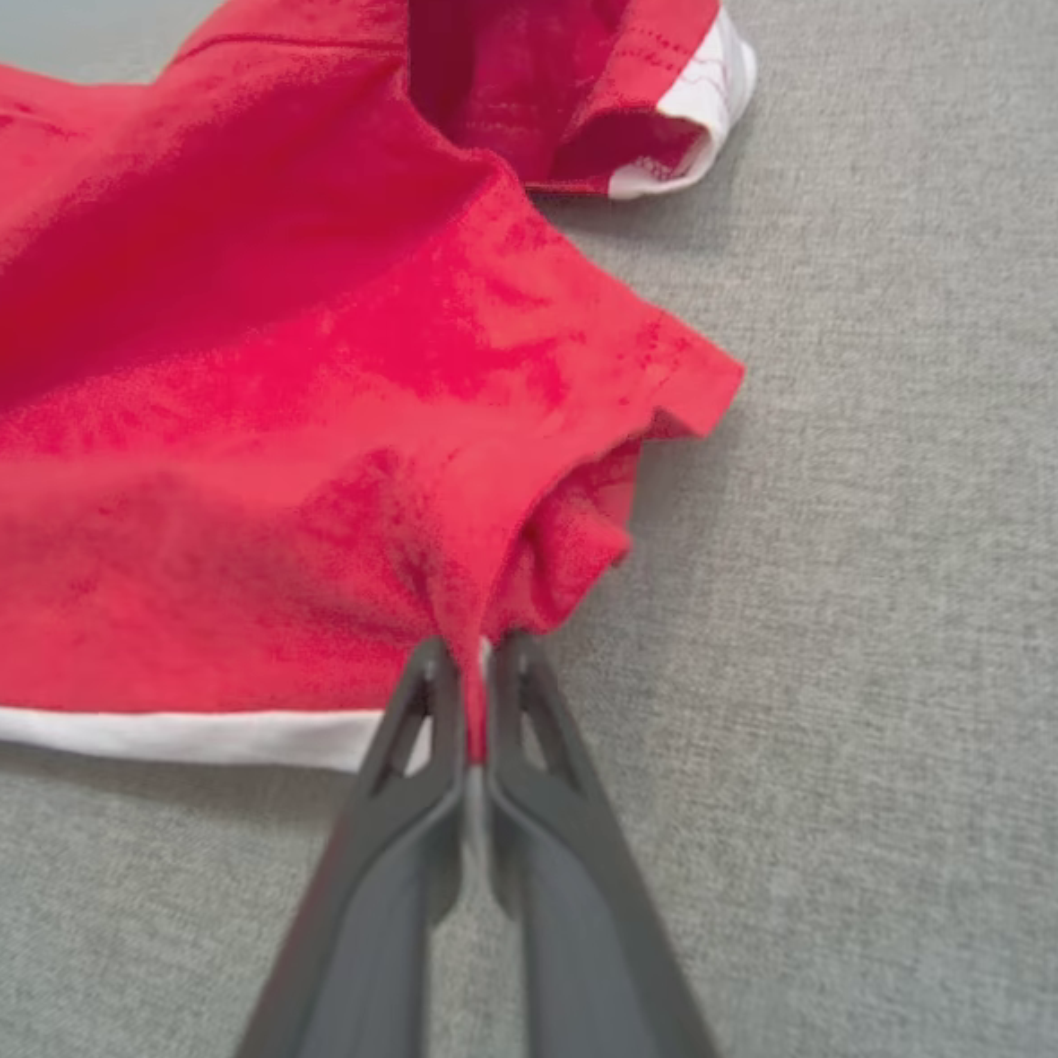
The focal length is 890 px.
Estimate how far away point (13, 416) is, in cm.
20.6
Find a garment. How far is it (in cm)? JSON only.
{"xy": [104, 400], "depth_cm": 20.2}
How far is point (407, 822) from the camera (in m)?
0.077
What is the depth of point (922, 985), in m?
0.119
